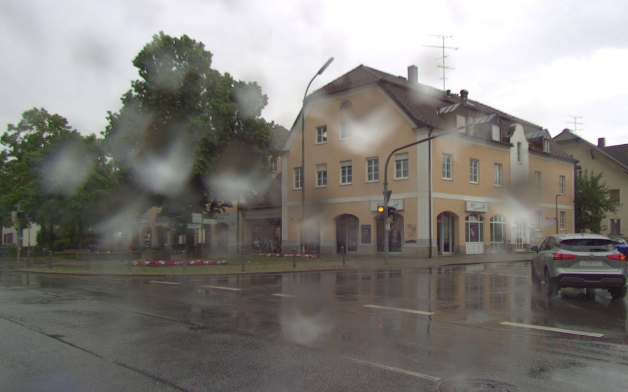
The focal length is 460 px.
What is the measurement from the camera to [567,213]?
129ft

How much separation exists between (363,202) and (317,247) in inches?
292

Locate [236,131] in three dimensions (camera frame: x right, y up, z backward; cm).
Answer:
(-456, 371, -2832)

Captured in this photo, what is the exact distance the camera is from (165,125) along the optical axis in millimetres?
27360

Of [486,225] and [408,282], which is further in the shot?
[486,225]

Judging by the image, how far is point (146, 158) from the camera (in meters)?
26.1

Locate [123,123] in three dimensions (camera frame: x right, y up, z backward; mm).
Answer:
(-11095, 4092, -28339)

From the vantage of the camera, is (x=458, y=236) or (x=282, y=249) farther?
(x=282, y=249)

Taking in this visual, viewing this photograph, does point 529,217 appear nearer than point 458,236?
No

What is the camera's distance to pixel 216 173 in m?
27.4

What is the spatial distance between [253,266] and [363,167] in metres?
10.8

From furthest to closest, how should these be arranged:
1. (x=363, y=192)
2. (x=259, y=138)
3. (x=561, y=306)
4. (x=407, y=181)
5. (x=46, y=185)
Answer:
(x=46, y=185)
(x=363, y=192)
(x=407, y=181)
(x=259, y=138)
(x=561, y=306)

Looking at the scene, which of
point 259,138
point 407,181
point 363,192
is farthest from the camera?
point 363,192

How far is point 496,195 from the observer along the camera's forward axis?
3270 cm

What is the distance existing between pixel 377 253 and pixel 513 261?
9.07 meters

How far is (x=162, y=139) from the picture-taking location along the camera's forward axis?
26.6m

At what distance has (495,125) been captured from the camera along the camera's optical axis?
33579 mm

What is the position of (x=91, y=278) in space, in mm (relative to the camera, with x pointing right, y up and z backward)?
(-9809, -3614, -21184)

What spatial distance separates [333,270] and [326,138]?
46.3ft

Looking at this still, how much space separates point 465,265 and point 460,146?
8882 millimetres

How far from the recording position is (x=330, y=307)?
32.1 meters

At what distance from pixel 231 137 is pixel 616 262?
2367 centimetres

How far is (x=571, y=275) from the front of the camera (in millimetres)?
10410
